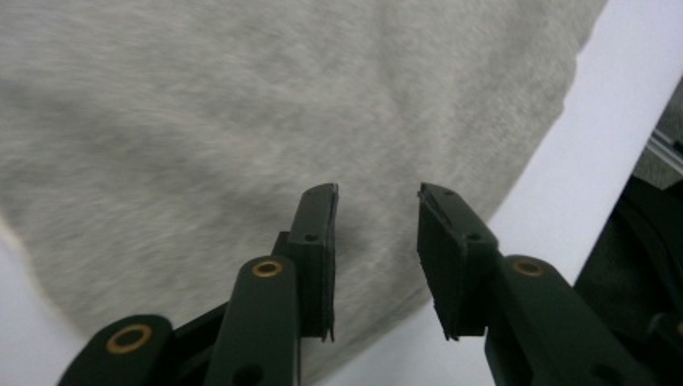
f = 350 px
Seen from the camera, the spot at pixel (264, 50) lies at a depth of 15.6 cm.
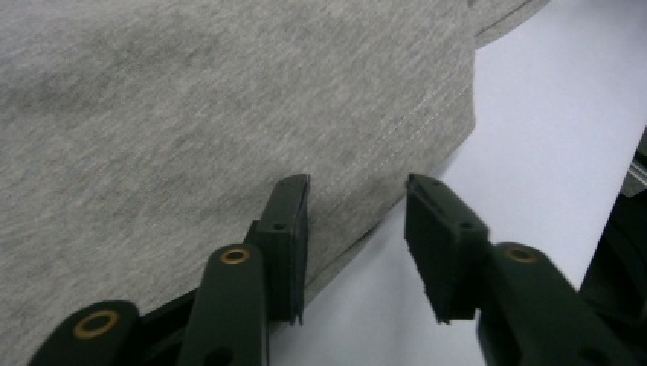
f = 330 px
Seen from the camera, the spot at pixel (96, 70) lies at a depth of 9.4 cm.
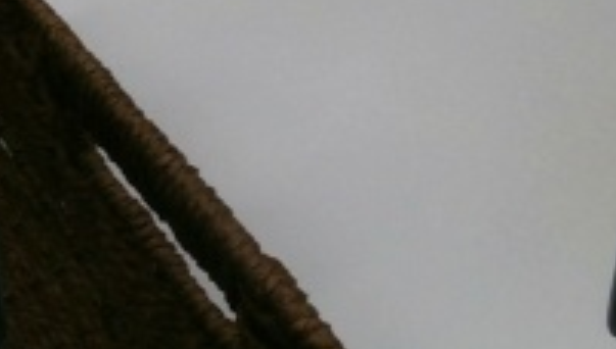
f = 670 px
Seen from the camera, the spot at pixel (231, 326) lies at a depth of 16.8 cm.
